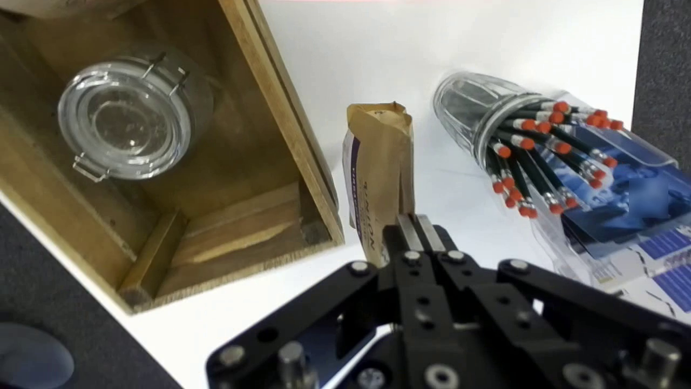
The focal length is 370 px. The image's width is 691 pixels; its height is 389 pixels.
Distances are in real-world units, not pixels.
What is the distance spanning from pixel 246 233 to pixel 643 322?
1.132ft

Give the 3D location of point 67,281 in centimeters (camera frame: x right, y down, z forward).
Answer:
(-106.7, 34.2, 145.0)

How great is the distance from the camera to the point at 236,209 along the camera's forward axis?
17.55 inches

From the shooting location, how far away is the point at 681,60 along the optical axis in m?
1.228

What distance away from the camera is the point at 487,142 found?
0.974 ft

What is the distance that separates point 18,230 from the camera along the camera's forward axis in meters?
1.331

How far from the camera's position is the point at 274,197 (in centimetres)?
43.9

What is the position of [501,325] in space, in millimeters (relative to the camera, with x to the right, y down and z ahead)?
(38, 31, 87)

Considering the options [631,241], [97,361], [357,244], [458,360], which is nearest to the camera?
[458,360]

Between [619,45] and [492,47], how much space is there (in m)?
0.151

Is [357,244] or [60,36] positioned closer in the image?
[60,36]

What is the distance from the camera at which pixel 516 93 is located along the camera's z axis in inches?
11.86

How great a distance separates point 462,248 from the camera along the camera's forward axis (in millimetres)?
543

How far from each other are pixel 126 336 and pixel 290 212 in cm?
163.8

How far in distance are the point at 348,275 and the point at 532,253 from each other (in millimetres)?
535

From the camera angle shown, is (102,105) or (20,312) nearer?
(102,105)

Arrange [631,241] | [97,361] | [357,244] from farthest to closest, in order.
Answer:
1. [97,361]
2. [357,244]
3. [631,241]

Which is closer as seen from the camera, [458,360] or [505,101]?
[458,360]

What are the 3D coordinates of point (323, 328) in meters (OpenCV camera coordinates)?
(-0.004, 0.036, 0.099)

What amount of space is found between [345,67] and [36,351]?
75.93 inches

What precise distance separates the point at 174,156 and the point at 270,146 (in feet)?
0.428

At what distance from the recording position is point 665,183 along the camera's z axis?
0.330 m

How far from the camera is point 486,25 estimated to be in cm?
39.0
